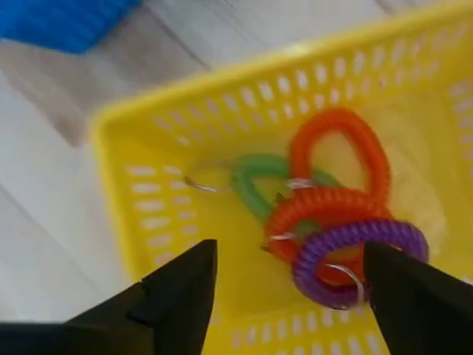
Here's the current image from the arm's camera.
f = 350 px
To point right at the yellow bin seen at (455, 75), the image-frame shift for the gripper is up.
To bring the tool in line with the blue bin seen at (63, 26), nudge it left.
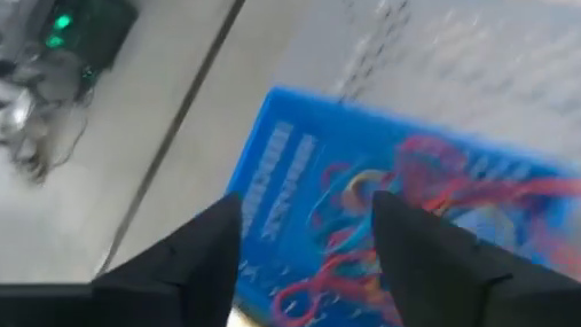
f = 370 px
To bring the tool in line with the blue bin seen at (314, 133), nudge it right.
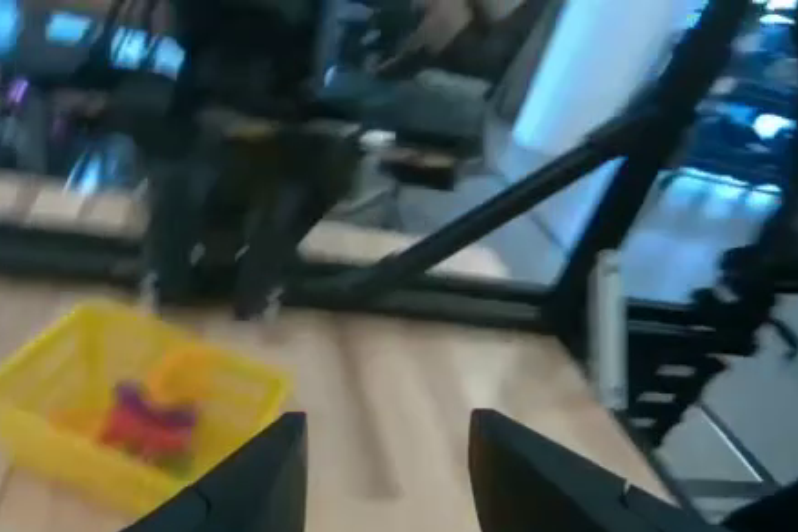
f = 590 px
To bring the tool in line with the yellow bin seen at (42, 398), nudge it left.
